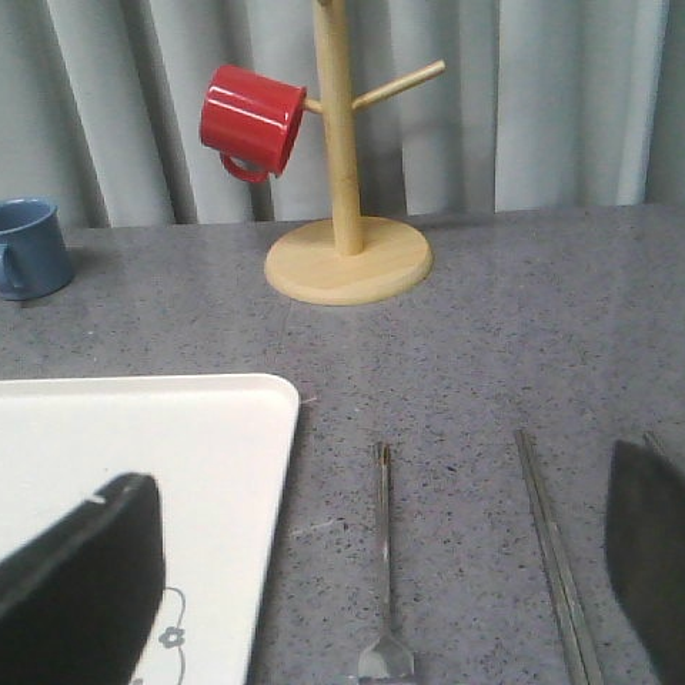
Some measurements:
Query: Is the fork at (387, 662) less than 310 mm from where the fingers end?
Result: Yes.
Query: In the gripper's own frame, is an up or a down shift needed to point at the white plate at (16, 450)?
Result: Down.
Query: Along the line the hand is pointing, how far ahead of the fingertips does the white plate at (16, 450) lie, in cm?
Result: 28.6 cm.
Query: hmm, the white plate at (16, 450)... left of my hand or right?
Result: Left.
